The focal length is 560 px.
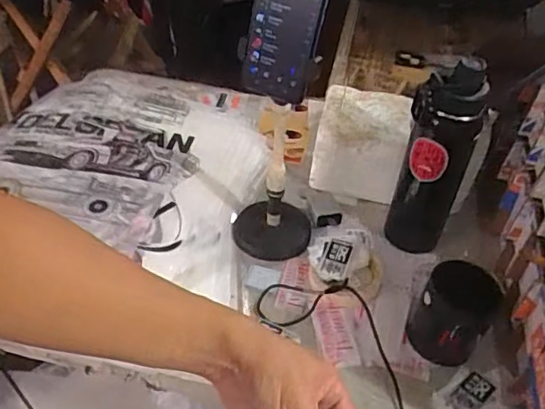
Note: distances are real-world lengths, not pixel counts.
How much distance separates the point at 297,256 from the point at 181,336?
0.368 meters

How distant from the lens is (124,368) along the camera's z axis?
622 millimetres

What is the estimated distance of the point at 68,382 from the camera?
37.58 inches

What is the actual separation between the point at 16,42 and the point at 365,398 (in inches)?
77.53

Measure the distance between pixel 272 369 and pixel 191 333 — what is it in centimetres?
6.5

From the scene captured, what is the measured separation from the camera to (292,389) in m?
0.401

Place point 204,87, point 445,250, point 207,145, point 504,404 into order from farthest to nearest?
point 204,87
point 207,145
point 445,250
point 504,404

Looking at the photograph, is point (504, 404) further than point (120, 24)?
No

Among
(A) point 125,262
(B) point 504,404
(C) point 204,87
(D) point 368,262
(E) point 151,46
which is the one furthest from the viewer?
(E) point 151,46

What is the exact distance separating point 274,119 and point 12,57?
4.929 feet

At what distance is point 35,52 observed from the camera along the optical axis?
80.46 inches

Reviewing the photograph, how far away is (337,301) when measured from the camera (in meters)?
0.701

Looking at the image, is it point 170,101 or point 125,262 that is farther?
point 170,101

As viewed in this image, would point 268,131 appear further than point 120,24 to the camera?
No

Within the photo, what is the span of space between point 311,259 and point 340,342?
0.410ft

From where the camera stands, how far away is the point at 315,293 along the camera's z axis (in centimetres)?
70.8

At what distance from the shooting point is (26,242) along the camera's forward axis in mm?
367

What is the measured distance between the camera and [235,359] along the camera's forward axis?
0.413 m

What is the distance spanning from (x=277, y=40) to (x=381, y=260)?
332 mm

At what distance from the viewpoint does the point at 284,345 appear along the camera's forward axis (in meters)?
0.413

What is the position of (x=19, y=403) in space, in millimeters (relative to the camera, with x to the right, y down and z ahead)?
(-401, 315, 884)

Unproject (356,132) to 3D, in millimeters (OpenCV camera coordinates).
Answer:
(122, -103, 805)

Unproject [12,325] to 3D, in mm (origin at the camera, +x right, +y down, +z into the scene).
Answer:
(-174, 81, 372)
